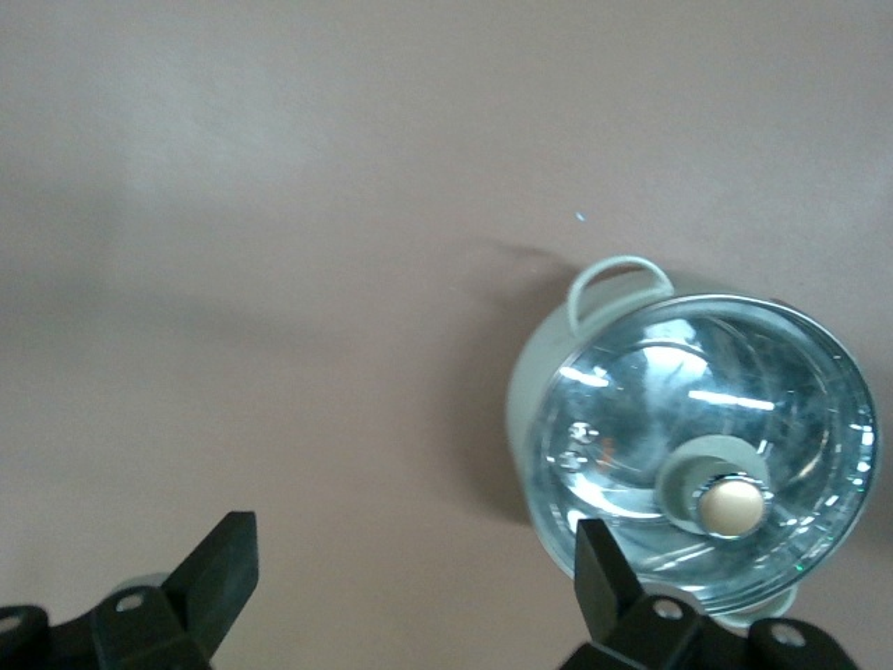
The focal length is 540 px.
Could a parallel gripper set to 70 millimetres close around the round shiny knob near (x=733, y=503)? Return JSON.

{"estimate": true}

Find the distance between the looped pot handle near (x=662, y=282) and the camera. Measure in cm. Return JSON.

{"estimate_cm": 35.8}

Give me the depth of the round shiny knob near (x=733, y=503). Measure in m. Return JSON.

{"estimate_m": 0.312}

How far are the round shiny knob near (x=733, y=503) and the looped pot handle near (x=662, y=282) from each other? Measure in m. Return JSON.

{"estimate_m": 0.143}

